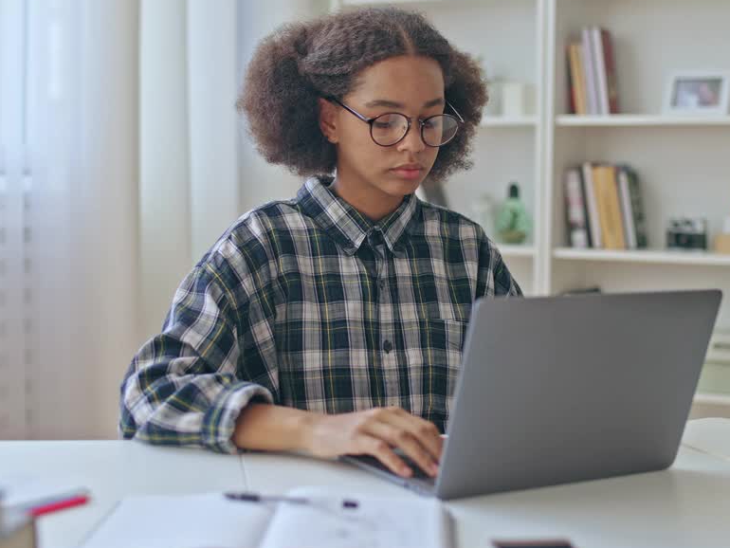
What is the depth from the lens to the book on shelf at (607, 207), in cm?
322.9
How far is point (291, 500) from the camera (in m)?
0.994
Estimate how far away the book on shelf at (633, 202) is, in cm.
323.6
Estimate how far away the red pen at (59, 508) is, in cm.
97.5
